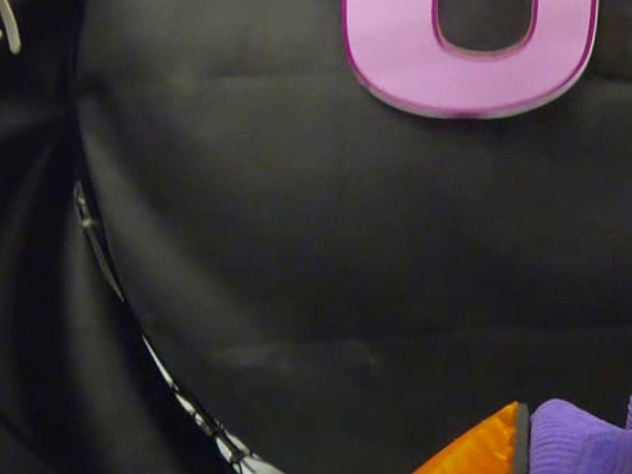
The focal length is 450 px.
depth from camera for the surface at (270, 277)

Approximately 20.5 inches.

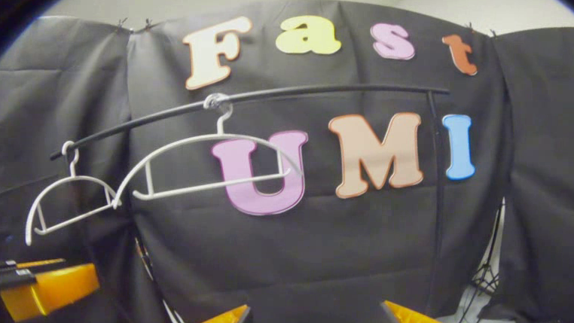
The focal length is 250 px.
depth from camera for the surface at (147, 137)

Approximately 29.7 inches.

